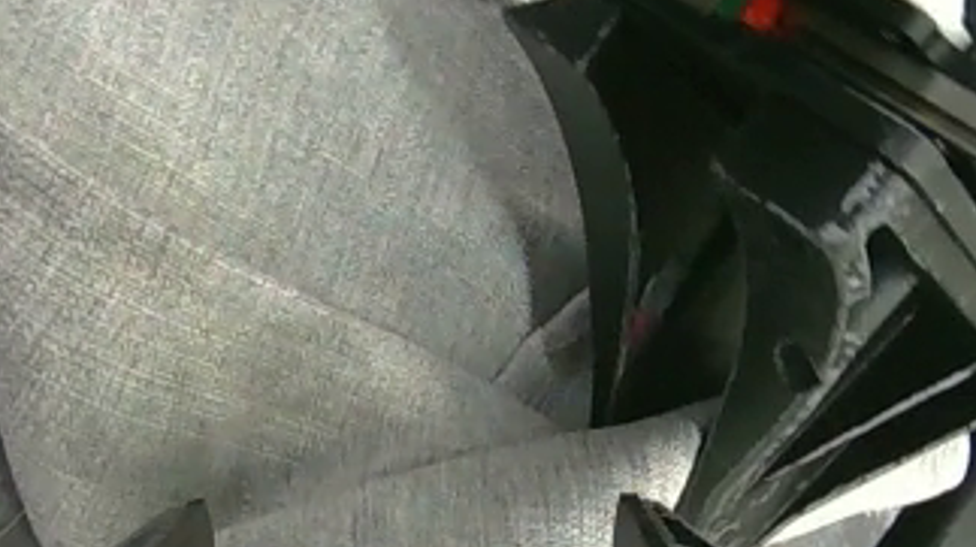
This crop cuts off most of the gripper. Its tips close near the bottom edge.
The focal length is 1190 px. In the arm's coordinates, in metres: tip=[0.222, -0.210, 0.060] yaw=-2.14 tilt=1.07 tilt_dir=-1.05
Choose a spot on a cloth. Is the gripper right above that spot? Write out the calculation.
Cloth: at (258, 191)
Going straight down, the gripper lands at: (195, 506)
Gap right in the picture ≈ 0.011 m
Gap up in the picture ≈ 0.051 m
Picture right, in the arm's axes = (cos(yaw), sin(yaw)) = (cos(-2.14), sin(-2.14)) = (-0.539, -0.842)
Picture up, in the arm's axes = (-sin(yaw), cos(yaw)) = (0.842, -0.539)
Move = gap right · picture right + gap up · picture up = 0.011 · (-0.539, -0.842) + 0.051 · (0.842, -0.539) = (0.037, -0.037) m
Goal = tip + move = (0.222, -0.210) + (0.037, -0.037) = (0.259, -0.247) m
Distance to move = √(0.037² + (-0.037)²) = 0.052 m
Lined up (within 0.02 m)? 0.052 ≥ 0.02, so no
